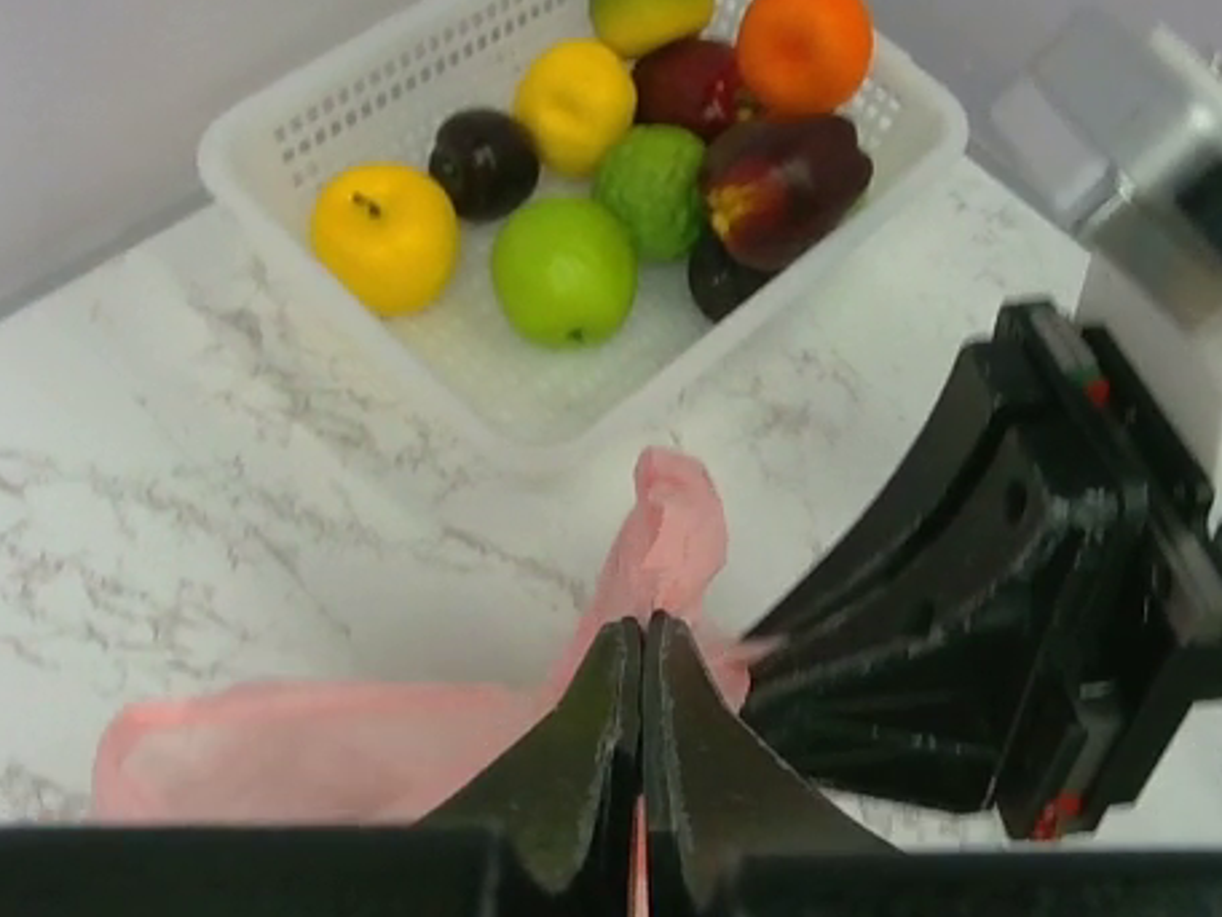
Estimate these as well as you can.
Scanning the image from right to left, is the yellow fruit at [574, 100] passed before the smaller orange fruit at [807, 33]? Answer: No.
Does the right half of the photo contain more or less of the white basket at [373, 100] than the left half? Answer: Less.
